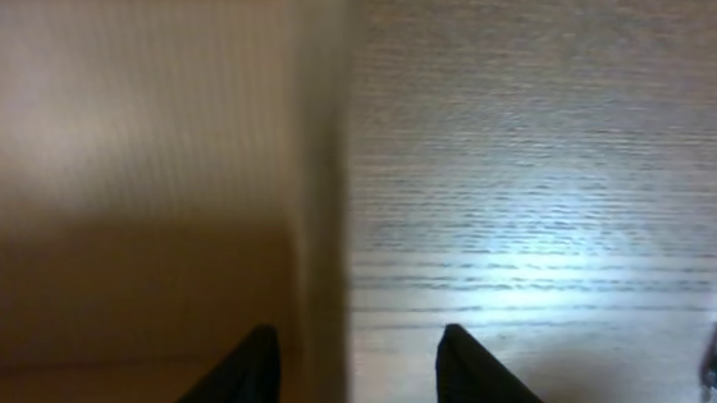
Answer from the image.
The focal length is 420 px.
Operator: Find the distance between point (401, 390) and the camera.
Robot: 18.9 centimetres
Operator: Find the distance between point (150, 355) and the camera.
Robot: 16.9 centimetres
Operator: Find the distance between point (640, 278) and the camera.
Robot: 17.3 centimetres
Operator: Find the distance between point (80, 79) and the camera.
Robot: 12.4 centimetres
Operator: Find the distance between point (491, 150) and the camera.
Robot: 14.4 centimetres
